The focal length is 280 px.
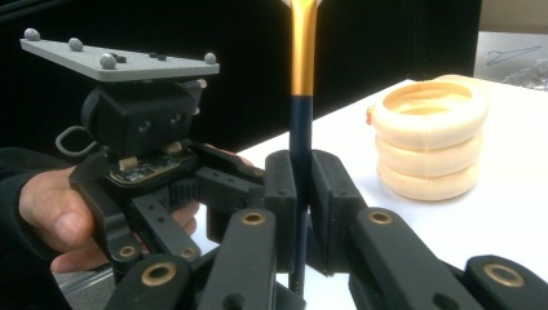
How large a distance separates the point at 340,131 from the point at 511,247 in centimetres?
27.2

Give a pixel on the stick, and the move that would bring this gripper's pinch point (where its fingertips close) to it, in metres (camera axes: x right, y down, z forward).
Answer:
(300, 129), offset (0.000, -0.014, -0.025)

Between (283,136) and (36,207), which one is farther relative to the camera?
(283,136)

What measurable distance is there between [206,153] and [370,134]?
0.311 m

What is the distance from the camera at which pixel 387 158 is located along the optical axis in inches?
11.45

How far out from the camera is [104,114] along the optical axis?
141 millimetres

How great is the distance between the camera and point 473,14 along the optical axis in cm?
134.8

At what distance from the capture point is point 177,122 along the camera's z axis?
17.0 cm

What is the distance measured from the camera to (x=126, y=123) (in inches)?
5.47

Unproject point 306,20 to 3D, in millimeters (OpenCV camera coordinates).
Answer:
(10, -40, 84)

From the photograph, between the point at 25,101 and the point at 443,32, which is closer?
the point at 25,101

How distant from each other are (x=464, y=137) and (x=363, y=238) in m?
0.237

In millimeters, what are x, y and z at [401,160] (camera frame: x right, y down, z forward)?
(126, 6, 276)

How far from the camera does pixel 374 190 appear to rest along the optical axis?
12.84 inches

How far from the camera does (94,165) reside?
0.497ft

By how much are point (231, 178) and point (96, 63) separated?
9.0 cm

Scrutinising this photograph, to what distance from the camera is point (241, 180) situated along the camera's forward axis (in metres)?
0.165

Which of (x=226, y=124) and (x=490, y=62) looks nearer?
(x=226, y=124)
